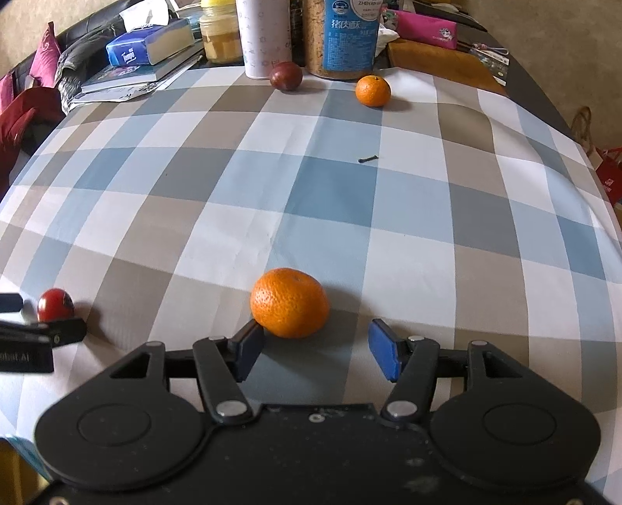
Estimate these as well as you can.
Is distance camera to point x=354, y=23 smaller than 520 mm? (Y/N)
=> Y
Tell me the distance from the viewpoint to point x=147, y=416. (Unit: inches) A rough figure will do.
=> 2 in
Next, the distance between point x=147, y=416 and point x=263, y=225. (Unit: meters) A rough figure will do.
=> 0.17 m
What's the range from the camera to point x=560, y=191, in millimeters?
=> 231 mm
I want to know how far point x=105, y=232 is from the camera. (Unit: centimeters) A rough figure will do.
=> 21 cm
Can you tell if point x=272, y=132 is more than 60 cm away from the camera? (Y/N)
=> N
